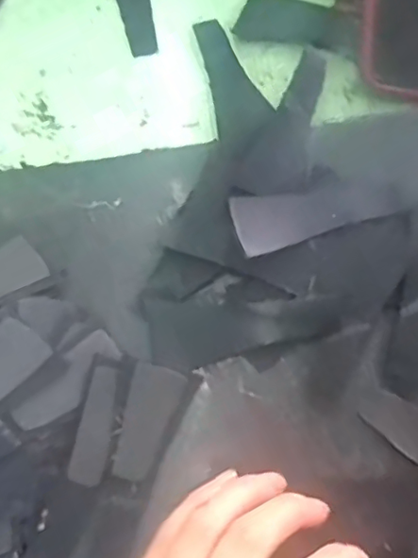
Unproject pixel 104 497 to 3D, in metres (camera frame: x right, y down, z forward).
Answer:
(-0.051, 0.107, 0.275)

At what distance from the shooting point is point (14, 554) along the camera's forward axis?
26.5cm

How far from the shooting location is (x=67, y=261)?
12.16 inches

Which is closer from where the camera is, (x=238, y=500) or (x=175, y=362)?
(x=238, y=500)

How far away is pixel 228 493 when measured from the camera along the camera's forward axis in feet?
0.793

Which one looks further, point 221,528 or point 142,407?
point 142,407

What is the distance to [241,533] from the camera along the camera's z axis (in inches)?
8.73

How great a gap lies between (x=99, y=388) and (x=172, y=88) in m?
0.211

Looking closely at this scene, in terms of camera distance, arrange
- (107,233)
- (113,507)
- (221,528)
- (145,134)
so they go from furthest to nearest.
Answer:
(145,134) > (107,233) > (113,507) > (221,528)

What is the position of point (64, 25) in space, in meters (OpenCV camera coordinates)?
(-0.104, -0.182, 0.389)

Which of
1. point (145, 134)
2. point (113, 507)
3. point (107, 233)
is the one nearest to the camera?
point (113, 507)

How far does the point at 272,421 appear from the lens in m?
0.286

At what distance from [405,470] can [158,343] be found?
0.141 meters

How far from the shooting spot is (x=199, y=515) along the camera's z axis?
231 millimetres

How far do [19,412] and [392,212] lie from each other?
22.1 cm

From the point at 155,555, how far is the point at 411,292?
181 millimetres

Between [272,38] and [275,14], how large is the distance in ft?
0.064

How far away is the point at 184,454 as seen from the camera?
0.282 metres

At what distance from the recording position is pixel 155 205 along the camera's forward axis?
1.057 ft

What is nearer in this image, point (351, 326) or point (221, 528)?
point (221, 528)

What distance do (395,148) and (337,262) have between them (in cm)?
8.3

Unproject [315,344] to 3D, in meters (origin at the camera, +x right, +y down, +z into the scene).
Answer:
(0.056, 0.034, 0.290)

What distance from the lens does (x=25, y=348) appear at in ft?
0.884
